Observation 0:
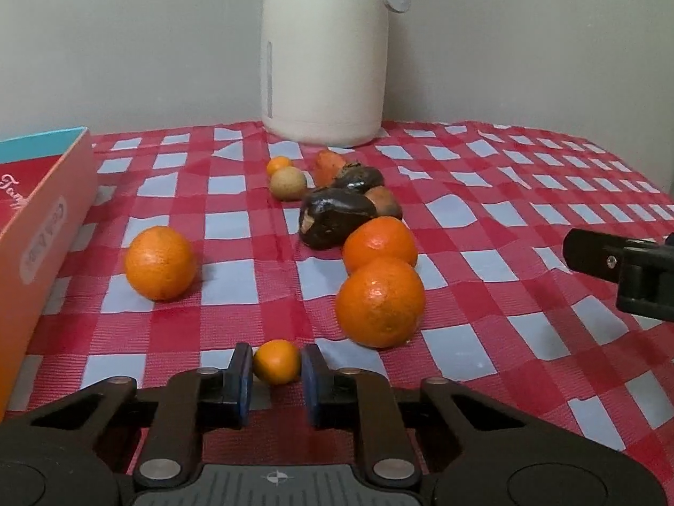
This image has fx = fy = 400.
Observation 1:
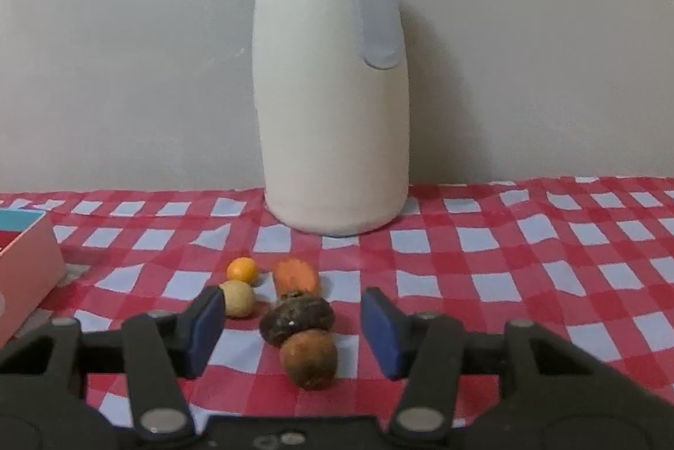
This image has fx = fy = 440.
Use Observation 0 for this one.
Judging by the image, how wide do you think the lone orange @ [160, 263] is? About 1.5 inches
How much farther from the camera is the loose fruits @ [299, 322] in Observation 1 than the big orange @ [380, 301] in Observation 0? 2.4 inches
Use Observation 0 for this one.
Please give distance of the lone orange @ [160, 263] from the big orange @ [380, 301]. About 4.2 inches
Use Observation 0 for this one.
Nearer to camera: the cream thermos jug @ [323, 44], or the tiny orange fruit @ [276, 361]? The tiny orange fruit
